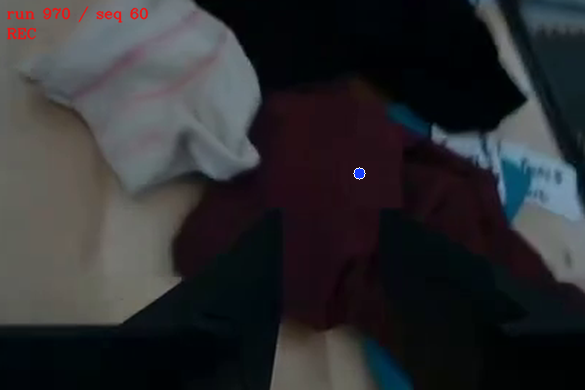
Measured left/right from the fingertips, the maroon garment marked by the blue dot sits 0.018 m right.
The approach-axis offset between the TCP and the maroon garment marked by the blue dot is 0.079 m.
